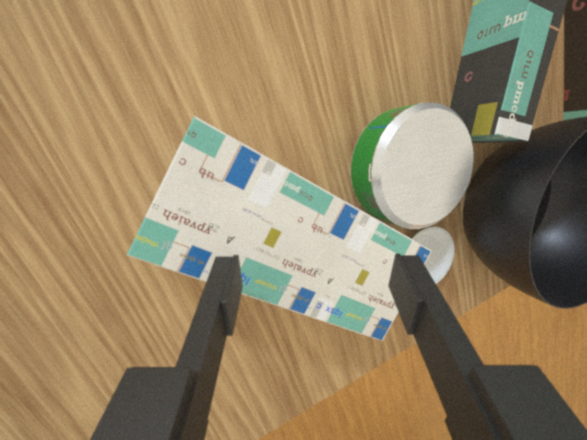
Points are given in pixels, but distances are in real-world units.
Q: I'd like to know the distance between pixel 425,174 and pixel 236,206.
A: About 5 inches
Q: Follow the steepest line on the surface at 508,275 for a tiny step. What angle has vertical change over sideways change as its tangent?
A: About 84°
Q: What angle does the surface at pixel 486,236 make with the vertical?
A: About 12°
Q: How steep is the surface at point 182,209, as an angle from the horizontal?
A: About 0°
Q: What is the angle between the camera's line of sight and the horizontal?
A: About 66°
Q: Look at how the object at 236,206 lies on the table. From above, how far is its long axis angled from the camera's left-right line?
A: About 29°
